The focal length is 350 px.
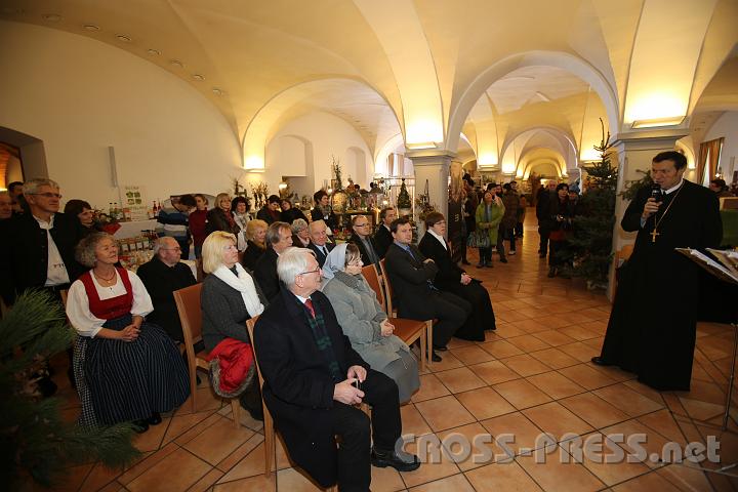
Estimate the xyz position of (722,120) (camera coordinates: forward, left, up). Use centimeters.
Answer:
(1241, -1246, 443)

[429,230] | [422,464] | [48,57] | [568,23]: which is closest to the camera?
[422,464]

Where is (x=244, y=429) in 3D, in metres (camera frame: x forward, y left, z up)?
(2.69, 0.95, -1.41)

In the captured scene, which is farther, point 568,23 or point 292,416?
point 568,23

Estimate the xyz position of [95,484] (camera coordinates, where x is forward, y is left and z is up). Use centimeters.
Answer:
(220, 171, -149)

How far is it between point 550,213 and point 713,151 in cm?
1123

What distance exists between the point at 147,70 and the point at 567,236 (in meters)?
9.34

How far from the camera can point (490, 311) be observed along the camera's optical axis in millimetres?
4246

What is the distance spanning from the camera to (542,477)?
7.03ft

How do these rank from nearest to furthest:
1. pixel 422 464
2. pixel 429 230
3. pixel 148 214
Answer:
pixel 422 464 < pixel 429 230 < pixel 148 214

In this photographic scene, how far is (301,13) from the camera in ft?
18.5

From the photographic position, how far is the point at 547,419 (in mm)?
2650

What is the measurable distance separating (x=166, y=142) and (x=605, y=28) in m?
8.54

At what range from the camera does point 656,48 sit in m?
4.41

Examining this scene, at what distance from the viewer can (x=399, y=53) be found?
20.0 feet

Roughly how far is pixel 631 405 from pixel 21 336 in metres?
3.68

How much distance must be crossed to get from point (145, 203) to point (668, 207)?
8772mm

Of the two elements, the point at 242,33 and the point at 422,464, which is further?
the point at 242,33

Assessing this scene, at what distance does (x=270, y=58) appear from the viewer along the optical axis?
287 inches

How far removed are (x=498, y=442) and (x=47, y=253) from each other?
4.03 m

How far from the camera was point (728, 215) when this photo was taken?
5.20 meters

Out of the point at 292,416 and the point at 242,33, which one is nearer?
the point at 292,416

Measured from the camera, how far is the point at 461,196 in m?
8.09
